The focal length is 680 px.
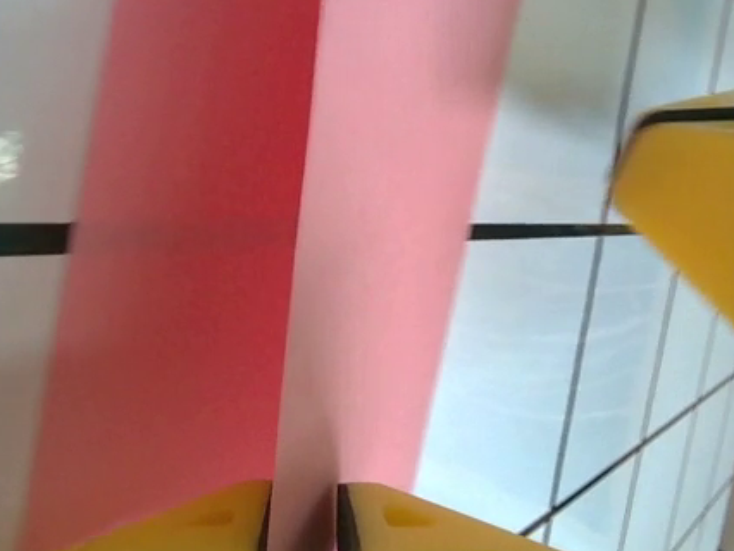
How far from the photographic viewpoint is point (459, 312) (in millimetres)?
165

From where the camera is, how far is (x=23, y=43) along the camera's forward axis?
7.3 centimetres

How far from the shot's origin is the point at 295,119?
0.10m

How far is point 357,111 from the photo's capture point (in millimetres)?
115

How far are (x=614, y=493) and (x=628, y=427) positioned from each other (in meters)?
0.03

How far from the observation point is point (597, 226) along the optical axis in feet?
0.74

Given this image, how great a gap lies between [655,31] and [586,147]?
0.06 m

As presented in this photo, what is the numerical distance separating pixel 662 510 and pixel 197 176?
1.240ft

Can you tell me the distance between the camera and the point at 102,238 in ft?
0.28

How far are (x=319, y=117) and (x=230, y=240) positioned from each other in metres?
0.03

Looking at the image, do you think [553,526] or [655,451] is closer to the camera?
[553,526]

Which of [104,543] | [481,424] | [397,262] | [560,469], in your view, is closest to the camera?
[104,543]

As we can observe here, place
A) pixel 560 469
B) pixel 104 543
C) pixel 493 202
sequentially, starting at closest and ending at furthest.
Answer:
pixel 104 543
pixel 493 202
pixel 560 469

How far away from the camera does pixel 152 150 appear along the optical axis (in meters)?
0.09

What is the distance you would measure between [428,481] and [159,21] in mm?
126

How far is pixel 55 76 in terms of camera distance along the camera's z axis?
7.7 centimetres

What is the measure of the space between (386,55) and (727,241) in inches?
2.41

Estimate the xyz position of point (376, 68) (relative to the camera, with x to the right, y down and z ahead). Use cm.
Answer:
(0.2, -3.6, 11.7)

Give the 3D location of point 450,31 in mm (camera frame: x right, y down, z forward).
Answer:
(16, -48, 134)

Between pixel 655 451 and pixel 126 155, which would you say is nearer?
pixel 126 155

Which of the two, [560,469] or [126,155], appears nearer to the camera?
[126,155]

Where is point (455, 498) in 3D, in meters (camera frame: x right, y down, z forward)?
(0.023, 0.059, 0.185)

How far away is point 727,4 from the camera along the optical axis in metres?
0.29
